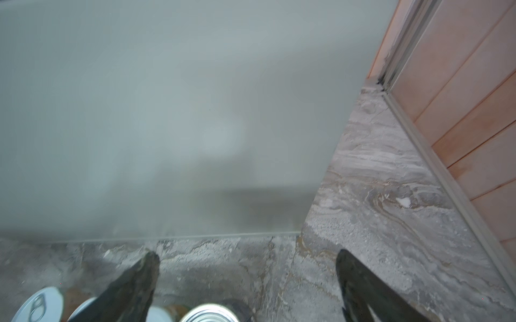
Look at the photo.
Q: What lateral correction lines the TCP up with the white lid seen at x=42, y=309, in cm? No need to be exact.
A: 28 cm to the left
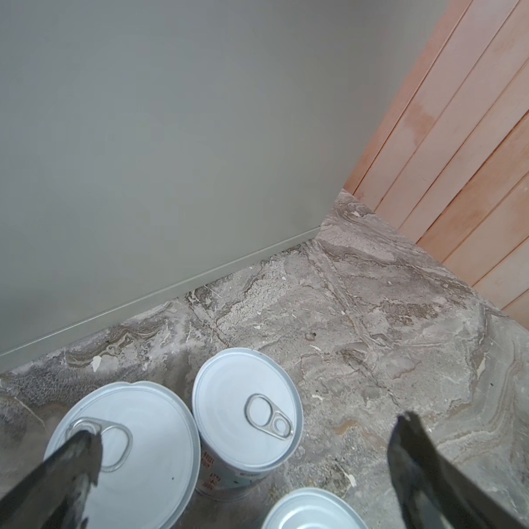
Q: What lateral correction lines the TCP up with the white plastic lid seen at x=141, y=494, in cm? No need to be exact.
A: 5 cm to the left
